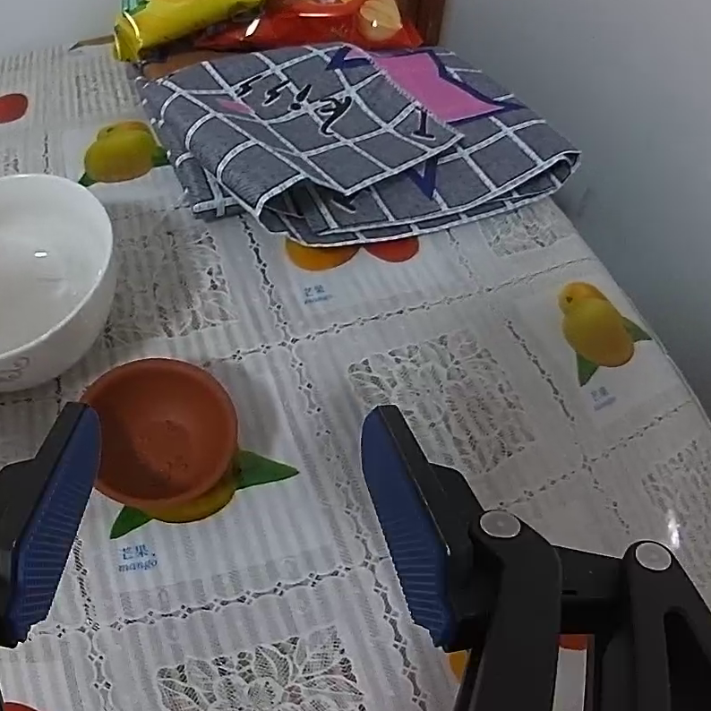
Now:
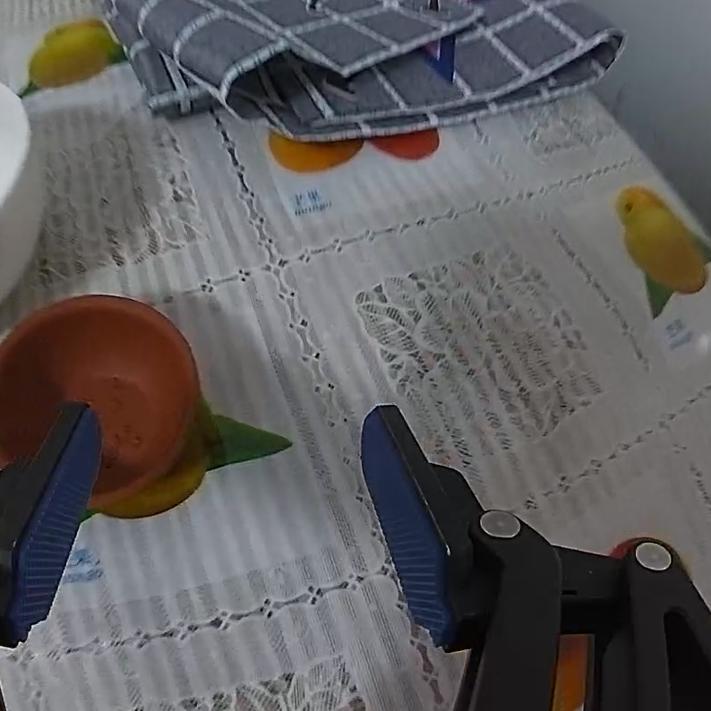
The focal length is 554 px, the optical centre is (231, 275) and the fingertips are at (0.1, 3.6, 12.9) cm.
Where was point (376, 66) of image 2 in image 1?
[373, 186]
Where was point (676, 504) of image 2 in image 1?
[596, 528]
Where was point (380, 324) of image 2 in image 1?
[365, 388]
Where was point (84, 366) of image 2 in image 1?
[145, 412]
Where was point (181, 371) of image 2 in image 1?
[223, 417]
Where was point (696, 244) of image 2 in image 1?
[627, 327]
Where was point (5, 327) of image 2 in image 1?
[78, 379]
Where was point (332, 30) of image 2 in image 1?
[339, 154]
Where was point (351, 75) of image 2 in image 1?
[353, 194]
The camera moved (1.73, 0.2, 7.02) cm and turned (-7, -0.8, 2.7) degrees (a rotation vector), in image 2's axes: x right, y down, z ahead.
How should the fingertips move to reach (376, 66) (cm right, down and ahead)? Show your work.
In image 1: (373, 186)
Lens distortion: too large to triangulate
Depth by eye ≈ 24.5 cm
Right of the camera ≈ 6.9 cm
Down from the camera ≈ -10.0 cm
Offset = (right, down, depth) - fingertips = (6.9, -10.0, 24.5) - (0.1, 3.6, 12.9) = (6.8, -13.6, 11.6) cm
Between the fingers? no
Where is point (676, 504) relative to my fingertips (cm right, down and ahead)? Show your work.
In image 1: (596, 528)
Lens distortion: too large to triangulate
Depth by eye ≈ 14.0 cm
Right of the camera ≈ 16.3 cm
Down from the camera ≈ 8.4 cm
Offset = (right, down, depth) - fingertips = (16.3, 8.4, 14.0) - (0.1, 3.6, 12.9) = (16.2, 4.8, 1.1) cm
Between the fingers? no
